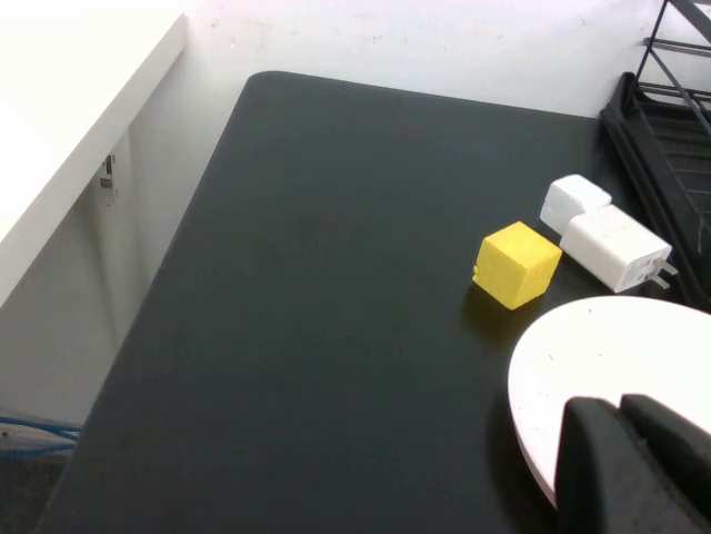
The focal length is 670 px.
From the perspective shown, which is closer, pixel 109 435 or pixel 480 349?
pixel 109 435

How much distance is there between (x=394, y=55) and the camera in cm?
67.4

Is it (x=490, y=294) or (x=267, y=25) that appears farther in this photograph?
(x=267, y=25)

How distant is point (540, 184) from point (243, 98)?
278 mm

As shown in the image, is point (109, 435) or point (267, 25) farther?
point (267, 25)

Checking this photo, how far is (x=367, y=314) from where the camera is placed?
0.416 metres

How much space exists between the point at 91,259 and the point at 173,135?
19.3cm

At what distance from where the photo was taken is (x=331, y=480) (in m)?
0.323

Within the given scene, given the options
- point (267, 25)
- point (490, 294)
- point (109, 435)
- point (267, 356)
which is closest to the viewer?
point (109, 435)

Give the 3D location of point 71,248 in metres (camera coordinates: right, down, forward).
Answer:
(-0.336, -0.033, 0.810)

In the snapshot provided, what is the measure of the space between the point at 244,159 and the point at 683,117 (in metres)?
0.444

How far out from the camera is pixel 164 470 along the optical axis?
1.040ft

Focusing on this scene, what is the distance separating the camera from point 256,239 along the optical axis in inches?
18.13

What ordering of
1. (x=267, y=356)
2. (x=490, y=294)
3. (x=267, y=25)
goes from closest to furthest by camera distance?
1. (x=267, y=356)
2. (x=490, y=294)
3. (x=267, y=25)

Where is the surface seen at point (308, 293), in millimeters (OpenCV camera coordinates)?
(-28, 11, 424)

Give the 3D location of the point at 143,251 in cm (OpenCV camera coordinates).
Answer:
(-26.5, -3.1, 85.8)

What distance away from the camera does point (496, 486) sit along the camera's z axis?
331 millimetres

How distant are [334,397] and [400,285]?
10.7 cm

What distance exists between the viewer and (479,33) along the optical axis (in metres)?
0.657

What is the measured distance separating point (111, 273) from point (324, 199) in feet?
1.400

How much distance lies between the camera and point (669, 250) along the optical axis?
0.465m

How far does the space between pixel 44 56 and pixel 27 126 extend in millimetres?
119

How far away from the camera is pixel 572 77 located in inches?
26.72
